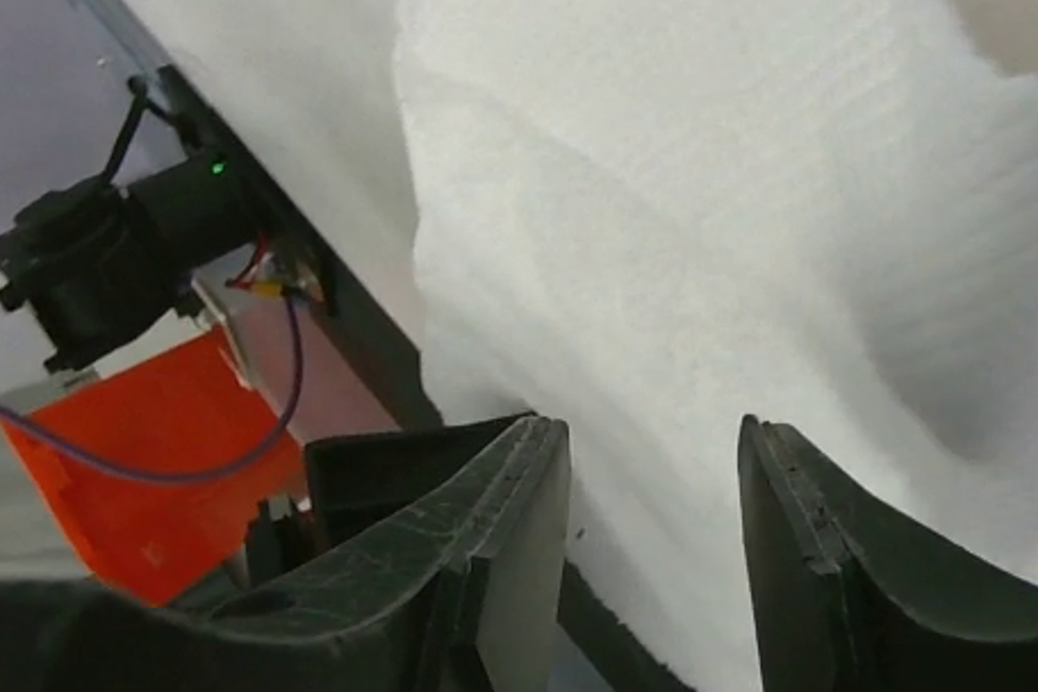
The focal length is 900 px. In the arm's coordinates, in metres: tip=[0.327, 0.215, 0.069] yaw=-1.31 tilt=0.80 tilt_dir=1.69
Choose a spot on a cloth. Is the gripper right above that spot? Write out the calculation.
Cloth: at (995, 249)
Going straight down, the gripper lands at: (868, 252)
Offset right in the image ≈ 0.025 m
Offset up in the image ≈ 0.015 m
Image right, in the arm's axes = (cos(yaw), sin(yaw)) = (cos(-1.31), sin(-1.31)) = (0.258, -0.966)
Image up, in the arm's axes = (-sin(yaw), cos(yaw)) = (0.966, 0.258)
Move = offset right × image right + offset up × image up = 0.025 × (0.258, -0.966) + 0.015 × (0.966, 0.258) = (0.021, -0.020) m
Target = tip + move = (0.327, 0.215) + (0.021, -0.020) = (0.348, 0.195) m
Length of the move = √(0.021² + (-0.020)²) = 0.029 m
Lined up (within 0.02 m)? 0.029 ≥ 0.02, so no
